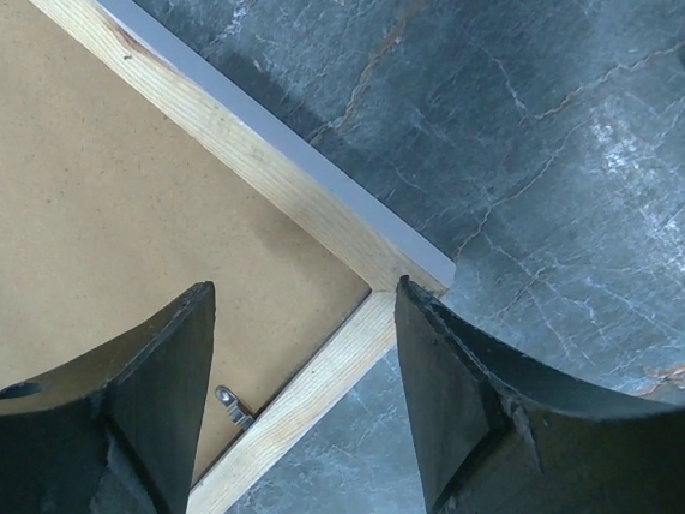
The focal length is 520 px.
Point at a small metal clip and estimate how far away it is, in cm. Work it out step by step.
Position in the image: (240, 416)
Edges: (216, 388), (249, 424)
Apparent size = sqrt((249 - 216)**2 + (424 - 388)**2) = 49 px
Physical size ~ 1.9 cm
Depth = focal length * physical size / apparent size = 520 * 1.9 / 49 = 20.2 cm
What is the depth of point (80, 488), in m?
0.062
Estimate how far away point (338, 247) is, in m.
0.156
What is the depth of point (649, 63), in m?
0.131
